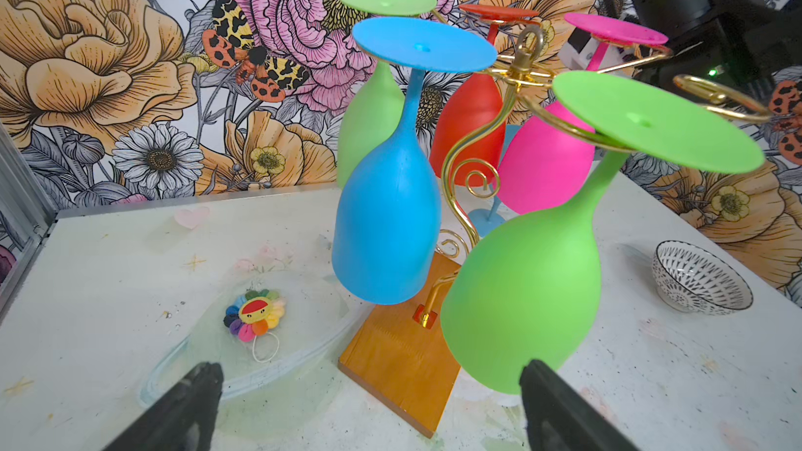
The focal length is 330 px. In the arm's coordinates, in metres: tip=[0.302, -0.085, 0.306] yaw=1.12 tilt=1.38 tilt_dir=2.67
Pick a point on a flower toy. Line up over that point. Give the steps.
Flower toy: pixel (253, 316)
Where the gripper would land: below the picture
Offset right in the picture ≈ -0.113 m
Offset up in the picture ≈ 0.192 m
Picture right, in the arm's axes = (cos(yaw), sin(yaw)) = (cos(1.12), sin(1.12)) = (0.436, 0.900)
Picture up, in the arm's axes = (-sin(yaw), cos(yaw)) = (-0.900, 0.436)
Move = offset right × picture right + offset up × picture up = -0.113 × (0.436, 0.900) + 0.192 × (-0.900, 0.436) = (-0.222, -0.018) m
New position = tip + move = (0.302, -0.085) + (-0.222, -0.018) = (0.080, -0.103) m
Distance to move = √((-0.222)² + (-0.018)²) = 0.223 m
Lined up to begin with (within 0.02 m)? 0.223 ≥ 0.02, so no
